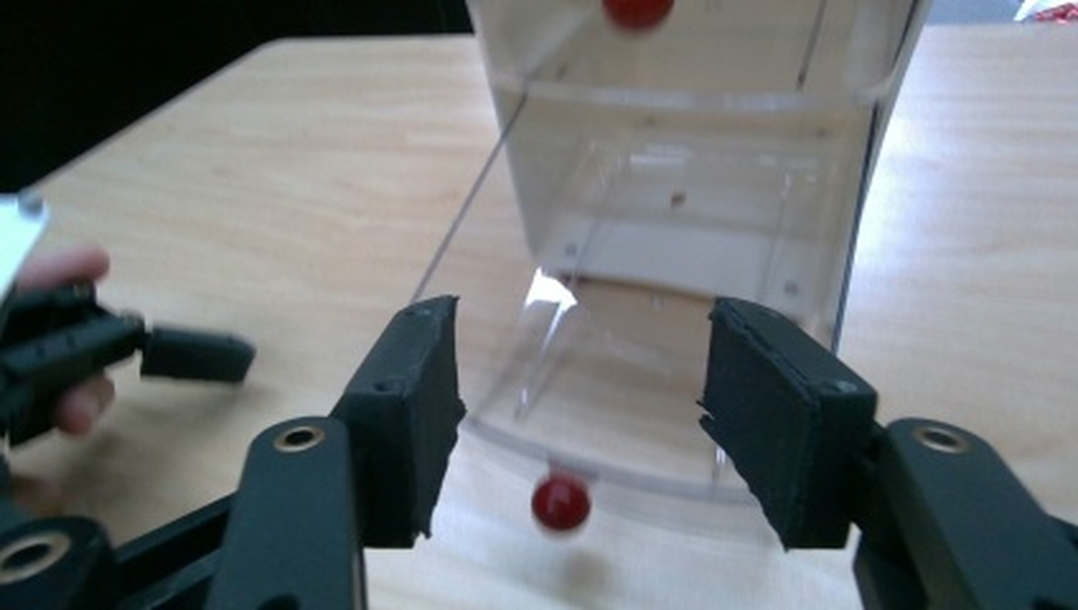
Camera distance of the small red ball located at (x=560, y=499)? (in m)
It's roughly 0.152 m from the lens.
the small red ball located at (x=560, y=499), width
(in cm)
Just about 1.6 cm.
